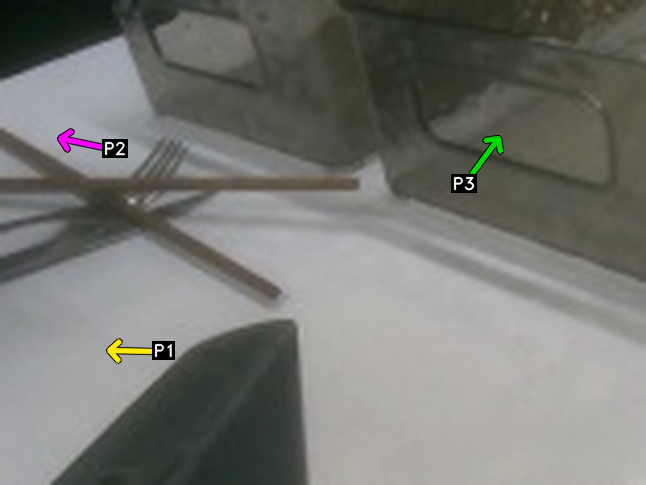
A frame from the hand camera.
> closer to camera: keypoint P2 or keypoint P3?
Keypoint P3.
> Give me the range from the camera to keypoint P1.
0.31 m.
